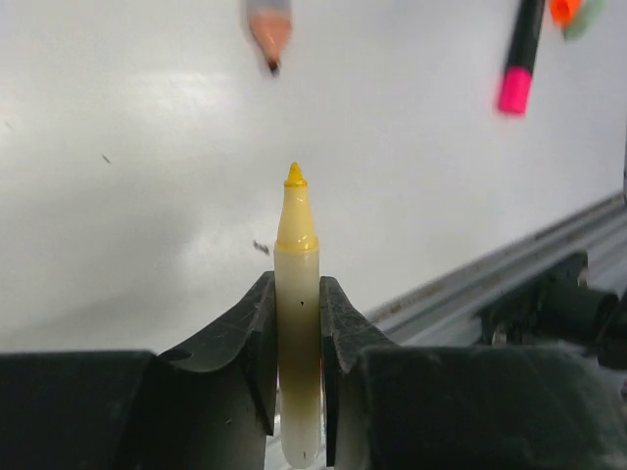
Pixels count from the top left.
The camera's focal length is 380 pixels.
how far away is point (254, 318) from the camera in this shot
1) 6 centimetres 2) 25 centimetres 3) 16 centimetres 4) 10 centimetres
4) 10 centimetres
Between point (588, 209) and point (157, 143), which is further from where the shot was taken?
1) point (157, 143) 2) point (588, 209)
2) point (588, 209)
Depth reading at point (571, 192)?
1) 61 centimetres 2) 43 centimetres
2) 43 centimetres
